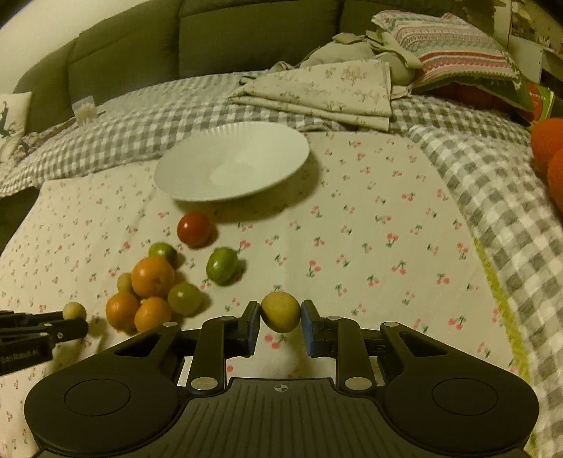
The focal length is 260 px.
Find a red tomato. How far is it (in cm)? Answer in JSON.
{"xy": [194, 229], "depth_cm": 26.1}
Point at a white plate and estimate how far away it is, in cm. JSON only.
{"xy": [229, 161], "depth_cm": 38.0}
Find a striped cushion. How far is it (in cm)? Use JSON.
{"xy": [450, 48], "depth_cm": 36.5}
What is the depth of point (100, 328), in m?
0.206
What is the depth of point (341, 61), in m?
0.508
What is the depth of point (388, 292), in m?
0.213
